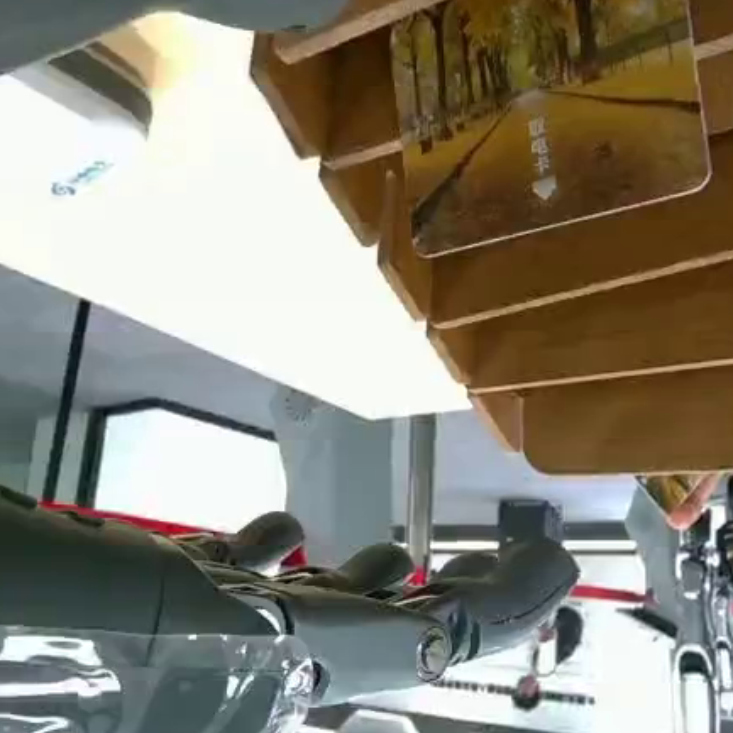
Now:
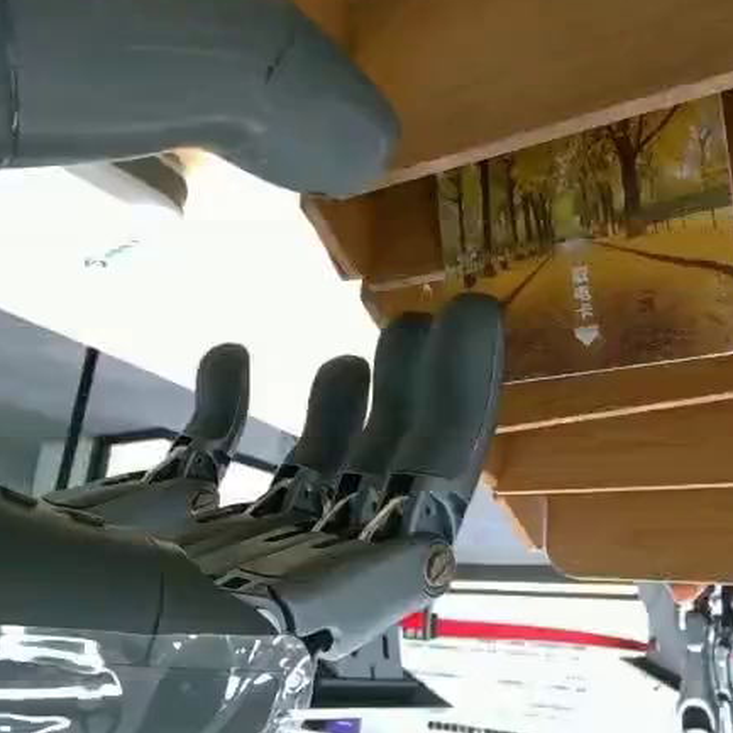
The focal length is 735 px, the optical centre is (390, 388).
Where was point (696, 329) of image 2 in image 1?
[654, 171]
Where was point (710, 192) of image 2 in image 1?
[666, 26]
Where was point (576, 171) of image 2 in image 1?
[531, 20]
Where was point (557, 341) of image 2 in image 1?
[515, 198]
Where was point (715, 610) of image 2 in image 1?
[711, 561]
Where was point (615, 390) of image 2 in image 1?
[582, 267]
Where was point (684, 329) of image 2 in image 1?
[642, 173]
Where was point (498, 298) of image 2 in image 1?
[455, 161]
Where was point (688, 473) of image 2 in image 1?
[660, 355]
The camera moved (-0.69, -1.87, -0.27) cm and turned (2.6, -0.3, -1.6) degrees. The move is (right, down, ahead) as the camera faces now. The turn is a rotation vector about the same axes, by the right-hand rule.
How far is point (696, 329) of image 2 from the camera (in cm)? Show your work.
In image 1: (654, 171)
Lens distortion: small
Corrected for the turn = (654, 171) rotated by (-2.6, 0.3, 1.6) degrees = (661, 214)
Disparity in y = 214 − 329 = -115 px
Pixels from centre = 214 − 388 = -174 px
Depth = (focal length × move down − pixels from centre × move ahead) / disparity = (735 × (-1.87) − (-174) × (-0.27)) / (-115) = (-1374.45 − 46.98) / (-115) = -1421.43 / (-115) = 12.4 cm
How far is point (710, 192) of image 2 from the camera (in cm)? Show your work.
In image 1: (666, 26)
Lens distortion: small
Corrected for the turn = (666, 26) rotated by (-2.6, 0.3, 1.6) degrees = (674, 74)
Disparity in y = 74 − 192 = -118 px
Pixels from centre = 74 − 388 = -314 px
Depth = (focal length × move down − pixels from centre × move ahead) / disparity = (735 × (-1.87) − (-314) × (-0.27)) / (-118) = (-1374.45 − 84.78) / (-118) = -1459.23 / (-118) = 12.4 cm
